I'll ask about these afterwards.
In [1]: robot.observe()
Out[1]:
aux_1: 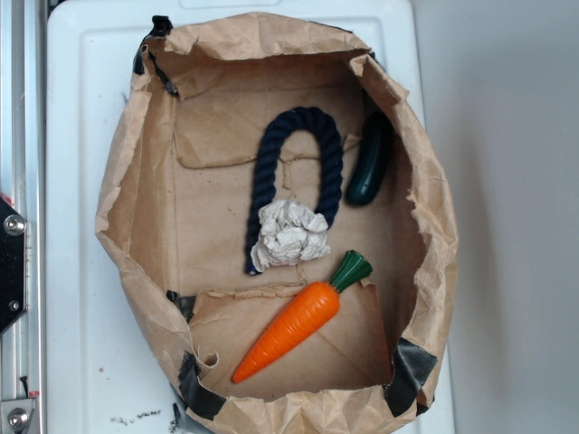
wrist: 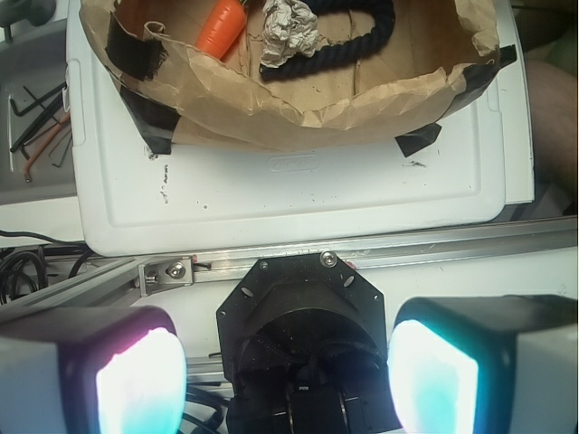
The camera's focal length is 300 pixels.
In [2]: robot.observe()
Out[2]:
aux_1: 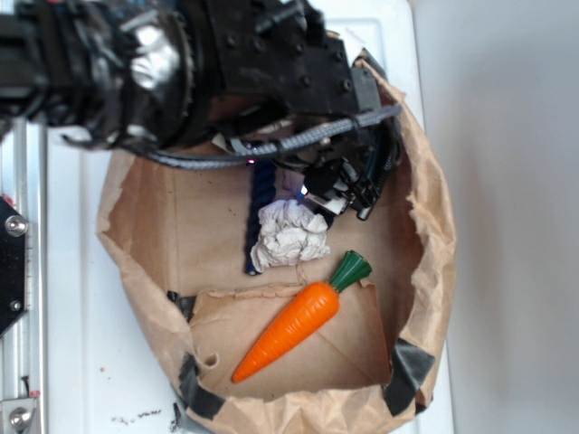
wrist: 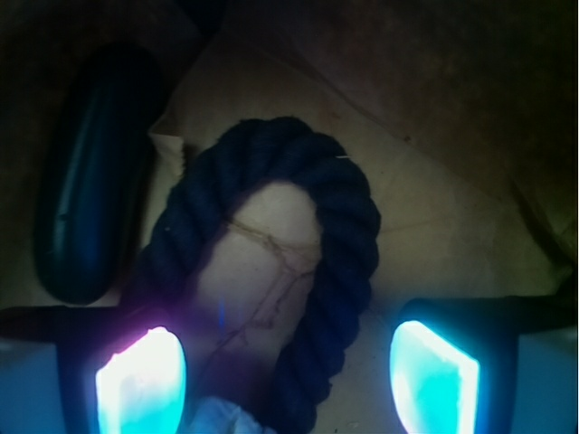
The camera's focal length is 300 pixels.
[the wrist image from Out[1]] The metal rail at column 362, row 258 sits 0.29 m from the camera.
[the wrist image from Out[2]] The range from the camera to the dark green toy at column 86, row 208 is 0.09 m.
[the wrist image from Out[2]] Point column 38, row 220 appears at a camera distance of 0.09 m.
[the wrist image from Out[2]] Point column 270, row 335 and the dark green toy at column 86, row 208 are 0.07 m apart.
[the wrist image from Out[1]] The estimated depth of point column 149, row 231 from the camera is 0.28 m.
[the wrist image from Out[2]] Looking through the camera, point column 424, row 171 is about 0.11 m away.
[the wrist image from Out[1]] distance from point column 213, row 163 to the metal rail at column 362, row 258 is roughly 0.17 m
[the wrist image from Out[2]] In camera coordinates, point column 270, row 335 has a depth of 0.11 m.
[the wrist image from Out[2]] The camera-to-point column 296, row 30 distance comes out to 0.11 m.
